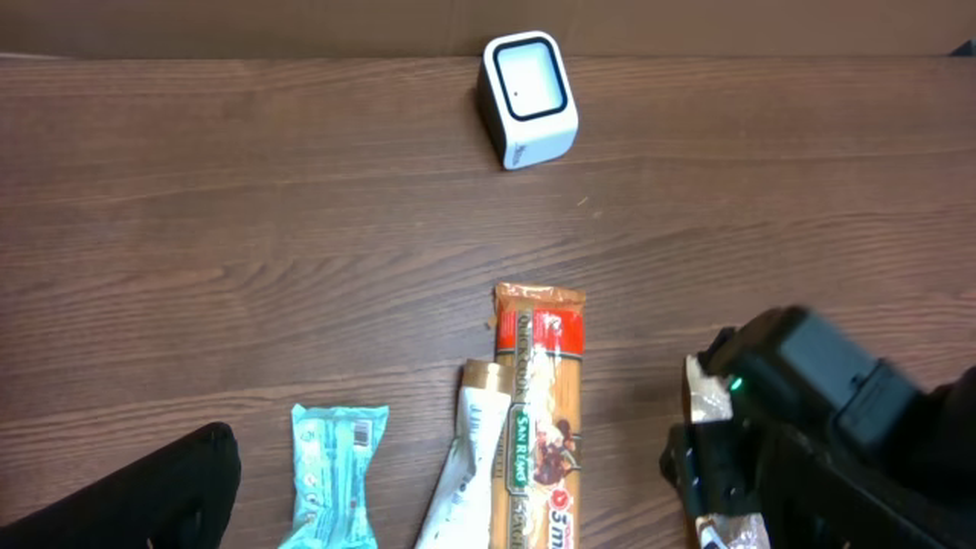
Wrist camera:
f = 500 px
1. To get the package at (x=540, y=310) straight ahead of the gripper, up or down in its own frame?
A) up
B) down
B
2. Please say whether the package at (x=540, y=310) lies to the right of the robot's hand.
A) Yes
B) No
A
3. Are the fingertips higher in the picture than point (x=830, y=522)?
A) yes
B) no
A
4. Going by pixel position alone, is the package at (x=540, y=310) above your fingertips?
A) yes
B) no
A
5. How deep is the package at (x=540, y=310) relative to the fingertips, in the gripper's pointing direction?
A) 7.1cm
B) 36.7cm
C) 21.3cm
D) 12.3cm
B
